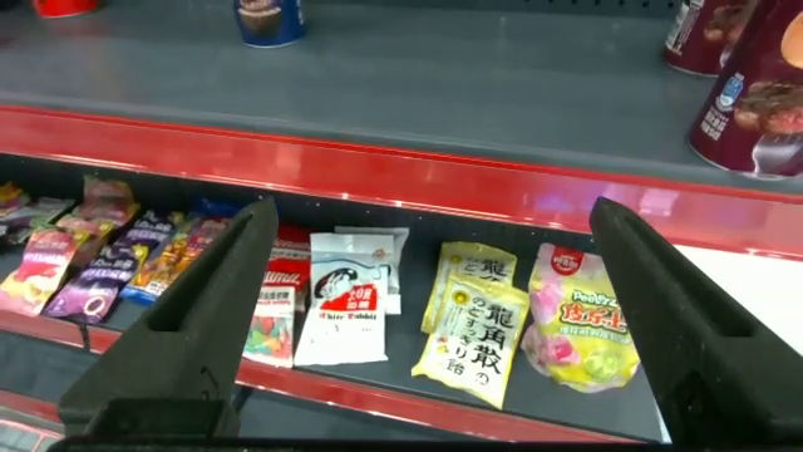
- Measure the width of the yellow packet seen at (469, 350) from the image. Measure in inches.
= 5
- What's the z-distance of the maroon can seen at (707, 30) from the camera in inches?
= 13
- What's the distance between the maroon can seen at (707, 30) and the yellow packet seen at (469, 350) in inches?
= 18
